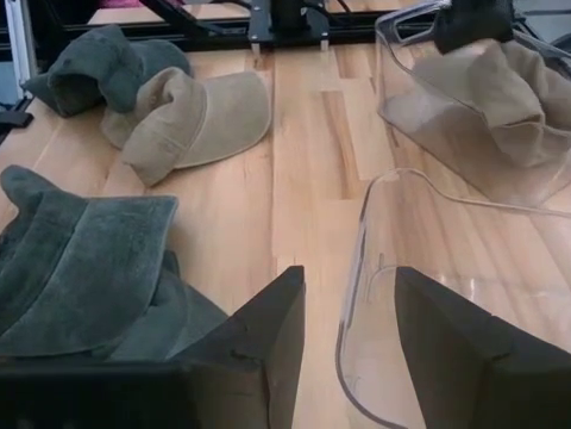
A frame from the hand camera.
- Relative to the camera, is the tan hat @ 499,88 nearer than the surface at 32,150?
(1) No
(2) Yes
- (2) Yes
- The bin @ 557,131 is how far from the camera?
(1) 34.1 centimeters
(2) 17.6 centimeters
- (1) 34.1 centimeters
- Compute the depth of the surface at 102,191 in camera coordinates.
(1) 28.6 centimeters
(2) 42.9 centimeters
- (2) 42.9 centimeters
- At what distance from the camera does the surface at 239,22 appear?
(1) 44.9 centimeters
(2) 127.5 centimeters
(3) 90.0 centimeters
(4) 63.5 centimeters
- (4) 63.5 centimeters
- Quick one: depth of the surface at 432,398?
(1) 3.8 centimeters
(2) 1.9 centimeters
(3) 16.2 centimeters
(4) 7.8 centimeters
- (4) 7.8 centimeters
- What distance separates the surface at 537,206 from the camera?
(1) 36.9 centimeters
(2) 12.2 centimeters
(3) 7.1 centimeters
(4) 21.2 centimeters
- (1) 36.9 centimeters
